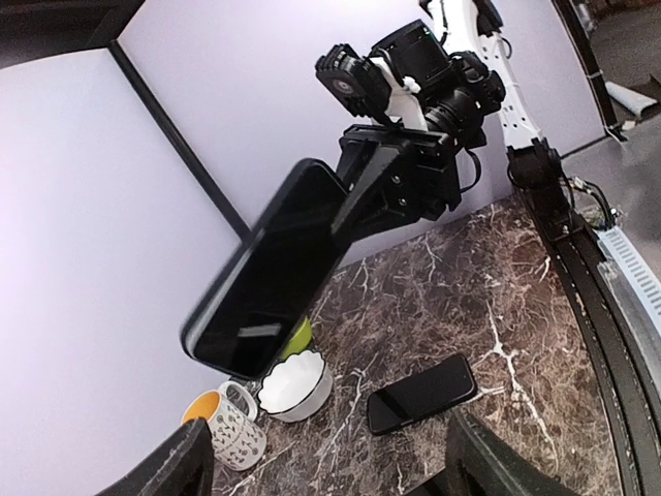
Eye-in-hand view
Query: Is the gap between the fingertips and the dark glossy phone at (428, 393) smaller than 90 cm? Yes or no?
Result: Yes.
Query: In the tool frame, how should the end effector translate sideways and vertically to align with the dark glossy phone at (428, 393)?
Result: 13.3 cm right; 25.2 cm down.
